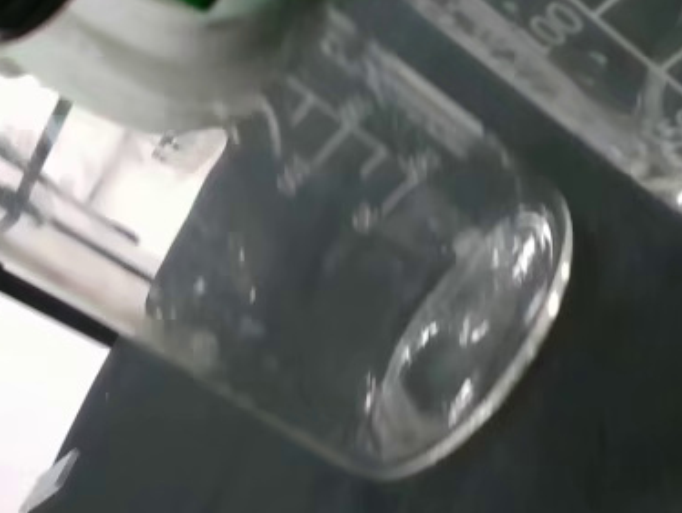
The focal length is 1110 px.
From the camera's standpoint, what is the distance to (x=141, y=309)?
176 mm

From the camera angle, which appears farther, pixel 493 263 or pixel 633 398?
pixel 493 263

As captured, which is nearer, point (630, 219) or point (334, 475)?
point (630, 219)

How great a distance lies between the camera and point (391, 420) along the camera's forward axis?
0.19 metres

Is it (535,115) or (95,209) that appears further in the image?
(535,115)

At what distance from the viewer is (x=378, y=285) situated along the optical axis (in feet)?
0.63

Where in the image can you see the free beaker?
(363, 311)

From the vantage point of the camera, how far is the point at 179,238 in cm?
17.5

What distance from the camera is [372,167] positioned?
0.18 meters

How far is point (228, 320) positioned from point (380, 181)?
3.4cm

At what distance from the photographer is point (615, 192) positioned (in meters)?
0.19

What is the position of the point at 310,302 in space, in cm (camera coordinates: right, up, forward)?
(-0.5, -0.8, 18.5)

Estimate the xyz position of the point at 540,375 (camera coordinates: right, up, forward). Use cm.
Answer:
(3.1, -1.9, 17.2)

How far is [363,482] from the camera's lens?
0.20 metres

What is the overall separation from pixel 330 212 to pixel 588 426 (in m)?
0.06

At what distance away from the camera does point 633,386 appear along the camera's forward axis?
0.15m

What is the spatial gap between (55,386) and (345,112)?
41.77 inches
